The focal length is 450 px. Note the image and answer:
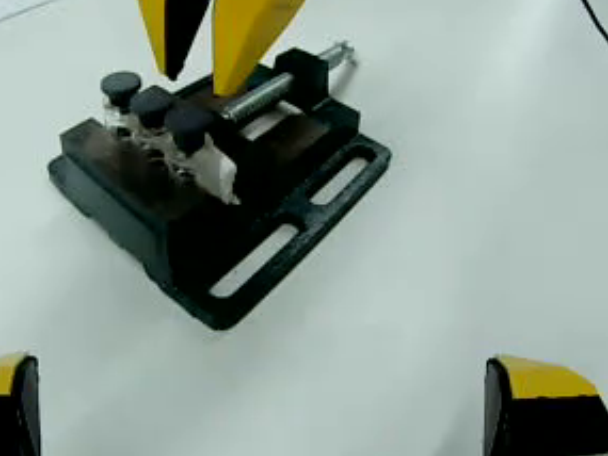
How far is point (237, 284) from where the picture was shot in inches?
7.73

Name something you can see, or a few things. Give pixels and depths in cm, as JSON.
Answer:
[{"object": "dark stopper", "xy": [120, 84], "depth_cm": 17.7}]

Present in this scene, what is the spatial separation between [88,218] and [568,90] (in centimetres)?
44.3

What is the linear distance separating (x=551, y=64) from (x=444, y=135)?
250 millimetres

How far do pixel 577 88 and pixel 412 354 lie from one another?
1.237 feet

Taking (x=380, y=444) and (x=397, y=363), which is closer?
(x=380, y=444)

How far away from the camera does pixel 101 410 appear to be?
0.150 meters

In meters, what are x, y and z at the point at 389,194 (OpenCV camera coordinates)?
(0.048, -0.018, 0.251)

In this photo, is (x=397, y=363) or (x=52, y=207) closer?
(x=397, y=363)

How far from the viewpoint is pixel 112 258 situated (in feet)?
0.641

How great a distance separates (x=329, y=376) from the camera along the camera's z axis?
0.177m

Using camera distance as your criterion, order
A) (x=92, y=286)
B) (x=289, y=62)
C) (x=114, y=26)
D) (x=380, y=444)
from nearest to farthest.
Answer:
1. (x=380, y=444)
2. (x=92, y=286)
3. (x=289, y=62)
4. (x=114, y=26)

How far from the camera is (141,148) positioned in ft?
0.591

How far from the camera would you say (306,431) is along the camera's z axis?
16.0 cm

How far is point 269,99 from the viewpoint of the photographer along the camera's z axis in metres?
0.234

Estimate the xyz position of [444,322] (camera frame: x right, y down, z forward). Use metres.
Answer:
(0.066, 0.045, 0.201)

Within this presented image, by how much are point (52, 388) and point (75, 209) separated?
96 millimetres

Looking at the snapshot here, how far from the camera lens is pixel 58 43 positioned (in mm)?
316
